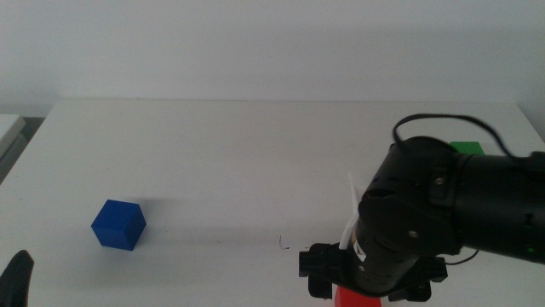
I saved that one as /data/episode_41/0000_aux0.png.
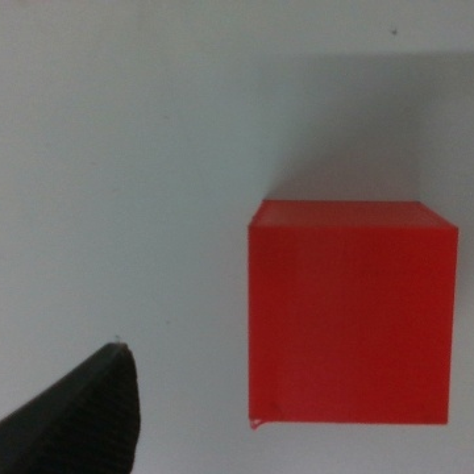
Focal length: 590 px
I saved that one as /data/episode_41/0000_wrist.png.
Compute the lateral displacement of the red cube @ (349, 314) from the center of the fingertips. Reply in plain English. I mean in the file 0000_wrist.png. 0.009 m to the right.
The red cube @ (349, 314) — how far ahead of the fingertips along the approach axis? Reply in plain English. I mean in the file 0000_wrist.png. That'd be 0.030 m.
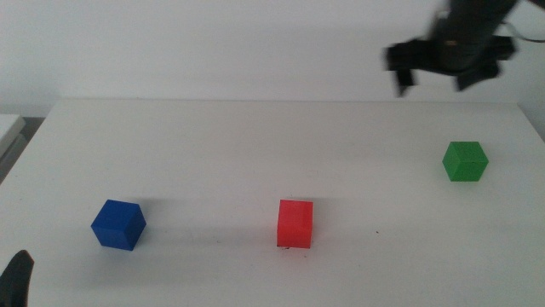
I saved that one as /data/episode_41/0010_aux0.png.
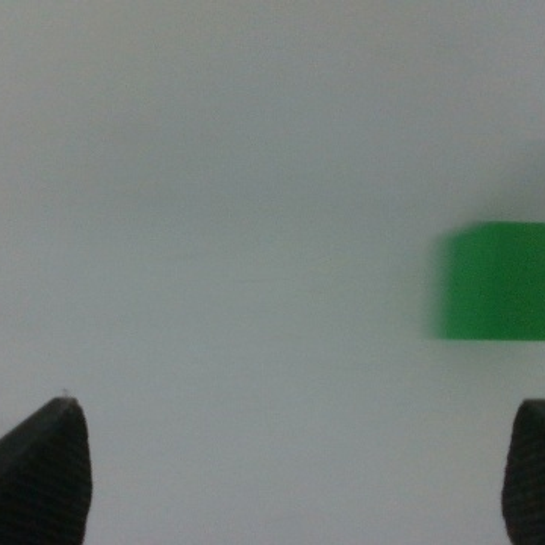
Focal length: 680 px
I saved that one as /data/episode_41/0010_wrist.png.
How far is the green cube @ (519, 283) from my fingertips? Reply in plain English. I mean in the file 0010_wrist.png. Something like 0.196 m.
